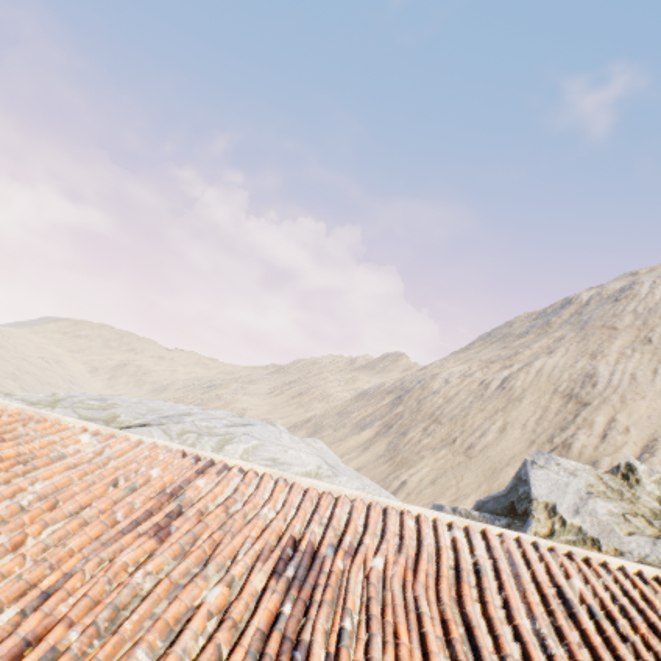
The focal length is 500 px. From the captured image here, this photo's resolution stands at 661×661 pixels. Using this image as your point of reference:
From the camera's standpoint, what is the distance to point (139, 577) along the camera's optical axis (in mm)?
3403

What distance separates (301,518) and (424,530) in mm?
1339

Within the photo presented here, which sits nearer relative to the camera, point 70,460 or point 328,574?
point 328,574

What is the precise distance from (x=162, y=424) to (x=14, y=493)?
45.3 ft

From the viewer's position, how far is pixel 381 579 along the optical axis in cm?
414

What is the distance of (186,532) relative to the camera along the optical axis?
4.16m

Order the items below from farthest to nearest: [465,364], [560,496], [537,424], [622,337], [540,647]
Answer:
1. [465,364]
2. [622,337]
3. [537,424]
4. [560,496]
5. [540,647]

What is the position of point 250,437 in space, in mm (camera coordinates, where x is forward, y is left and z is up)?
(18180, 2960, -4049)

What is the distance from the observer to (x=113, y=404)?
18828mm

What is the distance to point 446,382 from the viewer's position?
2344 inches

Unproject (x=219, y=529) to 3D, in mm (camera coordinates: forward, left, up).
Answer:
(4297, 983, -1778)

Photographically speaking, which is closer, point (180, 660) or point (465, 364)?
point (180, 660)

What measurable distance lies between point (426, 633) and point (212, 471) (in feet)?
9.72

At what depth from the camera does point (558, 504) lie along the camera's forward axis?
1351cm

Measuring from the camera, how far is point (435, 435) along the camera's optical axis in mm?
45743

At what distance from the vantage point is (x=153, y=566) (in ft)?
11.7

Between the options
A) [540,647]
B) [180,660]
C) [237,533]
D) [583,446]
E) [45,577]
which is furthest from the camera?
[583,446]

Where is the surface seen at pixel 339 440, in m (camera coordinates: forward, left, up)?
(54.98, -0.96, -12.59)

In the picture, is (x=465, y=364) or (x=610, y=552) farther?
(x=465, y=364)

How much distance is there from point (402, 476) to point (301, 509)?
36323mm

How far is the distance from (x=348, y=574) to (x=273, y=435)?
16910 mm

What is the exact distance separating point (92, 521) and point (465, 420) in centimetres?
4585

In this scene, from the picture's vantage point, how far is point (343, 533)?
4.76m
